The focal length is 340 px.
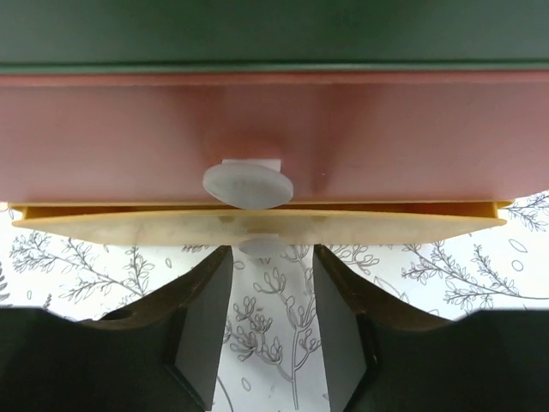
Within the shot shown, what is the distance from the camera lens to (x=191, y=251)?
0.19 metres

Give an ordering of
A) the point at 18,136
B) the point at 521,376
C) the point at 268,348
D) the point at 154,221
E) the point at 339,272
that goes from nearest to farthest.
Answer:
the point at 521,376 < the point at 18,136 < the point at 339,272 < the point at 154,221 < the point at 268,348

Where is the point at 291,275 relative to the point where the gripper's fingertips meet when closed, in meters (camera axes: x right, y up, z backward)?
(0.010, -0.017, -0.038)

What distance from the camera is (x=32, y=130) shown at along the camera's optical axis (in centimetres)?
7.1

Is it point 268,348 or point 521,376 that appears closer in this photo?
point 521,376

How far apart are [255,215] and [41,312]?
8.5cm

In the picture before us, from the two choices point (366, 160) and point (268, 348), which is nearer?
point (366, 160)

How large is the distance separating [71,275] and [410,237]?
0.18 metres

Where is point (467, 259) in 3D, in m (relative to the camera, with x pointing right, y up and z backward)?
(0.109, -0.028, -0.189)

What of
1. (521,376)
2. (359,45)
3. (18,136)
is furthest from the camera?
(18,136)

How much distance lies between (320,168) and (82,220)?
90 mm

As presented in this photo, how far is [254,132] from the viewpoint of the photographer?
0.236 feet

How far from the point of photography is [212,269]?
4.37 inches

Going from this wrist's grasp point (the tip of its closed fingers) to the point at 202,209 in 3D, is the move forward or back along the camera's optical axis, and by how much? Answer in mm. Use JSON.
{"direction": "back", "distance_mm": 31}

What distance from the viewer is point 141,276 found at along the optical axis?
18.8 centimetres

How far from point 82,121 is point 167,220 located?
0.202 feet

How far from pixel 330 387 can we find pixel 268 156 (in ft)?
0.24

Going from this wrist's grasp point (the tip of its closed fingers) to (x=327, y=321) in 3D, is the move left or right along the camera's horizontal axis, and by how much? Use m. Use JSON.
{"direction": "right", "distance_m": 0.018}

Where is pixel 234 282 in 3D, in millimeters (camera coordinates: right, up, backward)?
(-22, -40, -187)

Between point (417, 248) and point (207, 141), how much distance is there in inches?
6.10

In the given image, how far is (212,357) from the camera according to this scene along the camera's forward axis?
103mm

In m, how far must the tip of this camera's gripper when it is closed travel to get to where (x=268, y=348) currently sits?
0.06

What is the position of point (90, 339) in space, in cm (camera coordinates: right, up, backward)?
(-2.3, -1.6, -4.2)

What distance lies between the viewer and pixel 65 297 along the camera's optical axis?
0.18 metres

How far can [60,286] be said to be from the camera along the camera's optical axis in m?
0.19

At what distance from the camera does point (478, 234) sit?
192mm
